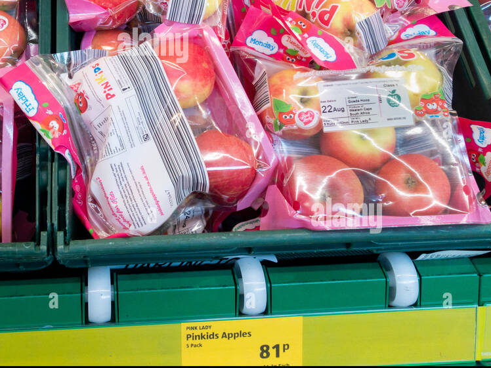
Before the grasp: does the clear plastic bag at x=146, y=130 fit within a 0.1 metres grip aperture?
No
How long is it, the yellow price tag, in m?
About 0.086 metres
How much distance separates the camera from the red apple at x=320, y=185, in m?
About 0.593 metres
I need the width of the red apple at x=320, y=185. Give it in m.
About 0.060 metres
